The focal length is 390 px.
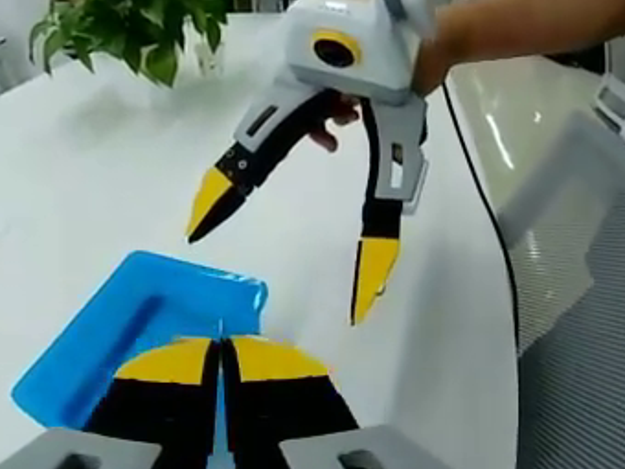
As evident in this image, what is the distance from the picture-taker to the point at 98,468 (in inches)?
1.97

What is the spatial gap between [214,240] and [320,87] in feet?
0.74

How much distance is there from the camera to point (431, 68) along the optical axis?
237mm

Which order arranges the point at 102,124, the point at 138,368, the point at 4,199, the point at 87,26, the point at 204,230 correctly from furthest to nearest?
the point at 102,124
the point at 87,26
the point at 4,199
the point at 204,230
the point at 138,368

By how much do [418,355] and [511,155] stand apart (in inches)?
94.40

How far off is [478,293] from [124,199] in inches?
16.47

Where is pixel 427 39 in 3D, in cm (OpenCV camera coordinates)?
(8.5, -12.5, 23.3)

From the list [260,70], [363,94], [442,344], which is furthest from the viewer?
[260,70]

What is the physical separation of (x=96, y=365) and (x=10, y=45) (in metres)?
3.05

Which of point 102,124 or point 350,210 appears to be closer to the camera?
point 350,210

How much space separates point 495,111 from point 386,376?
3085 mm

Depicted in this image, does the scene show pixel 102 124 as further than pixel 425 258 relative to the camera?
Yes

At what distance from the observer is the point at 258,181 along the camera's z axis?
0.24 meters

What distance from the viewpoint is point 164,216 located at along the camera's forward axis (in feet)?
1.39

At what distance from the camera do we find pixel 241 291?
0.953 ft

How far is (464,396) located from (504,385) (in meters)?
0.04

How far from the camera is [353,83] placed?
208mm

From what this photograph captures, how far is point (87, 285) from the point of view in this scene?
1.080 ft

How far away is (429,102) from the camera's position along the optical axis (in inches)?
28.02

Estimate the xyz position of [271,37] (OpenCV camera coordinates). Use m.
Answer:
(-0.117, -0.648, 1.167)

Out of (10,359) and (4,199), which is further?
(4,199)

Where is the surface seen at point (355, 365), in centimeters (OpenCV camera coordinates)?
(3.7, 10.2, 29.3)

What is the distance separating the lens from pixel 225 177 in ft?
0.77
